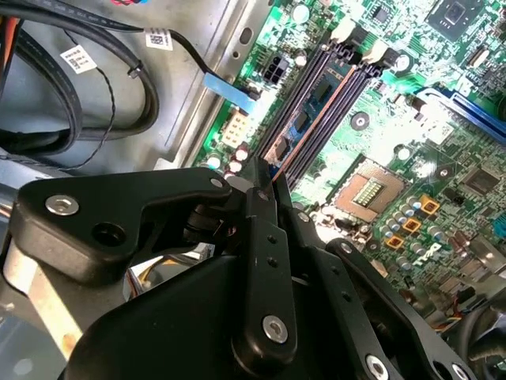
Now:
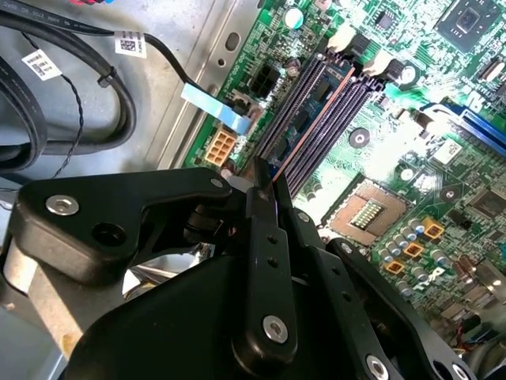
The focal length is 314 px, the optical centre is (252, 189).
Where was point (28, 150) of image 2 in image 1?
[67, 135]
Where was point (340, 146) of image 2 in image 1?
[343, 129]
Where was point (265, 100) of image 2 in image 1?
[275, 87]
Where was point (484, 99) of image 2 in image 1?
[472, 84]
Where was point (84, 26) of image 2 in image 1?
[117, 24]
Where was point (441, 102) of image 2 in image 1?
[433, 86]
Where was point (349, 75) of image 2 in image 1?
[349, 64]
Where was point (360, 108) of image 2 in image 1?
[360, 94]
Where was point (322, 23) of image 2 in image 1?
[326, 17]
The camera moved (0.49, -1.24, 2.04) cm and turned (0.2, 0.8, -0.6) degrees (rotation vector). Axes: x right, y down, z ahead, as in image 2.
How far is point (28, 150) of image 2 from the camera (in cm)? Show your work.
Same point in image 1: (67, 135)
Lens distortion: small
Corrected for the turn = (67, 135) rotated by (-0.2, -0.8, 0.6) degrees = (62, 134)
Disparity in x = 62 − 28 = 34 px
Pixels from centre = 62 − 252 = -190 px
Depth = (focal length × move right − pixels from centre × move ahead) ÷ disparity = (314 × 0.49 − (-190) × 2.04) ÷ 34 = (153.86 − (-387.6)) ÷ 34 = 541.46 ÷ 34 = 15.9 cm
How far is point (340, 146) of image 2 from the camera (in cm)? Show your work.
Same point in image 1: (343, 129)
Lens distortion: small
Corrected for the turn = (343, 129) rotated by (-0.2, -0.8, 0.6) degrees = (339, 131)
Disparity in y = 131 − 146 = -15 px
Pixels from centre = 131 − 189 = -58 px
Depth = (focal length × move down − pixels from centre × move ahead) ÷ disparity = (314 × (-1.24) − (-58) × 2.04) ÷ (-15) = (-389.36 − (-118.32)) ÷ (-15) = -271.04 ÷ (-15) = 18.1 cm
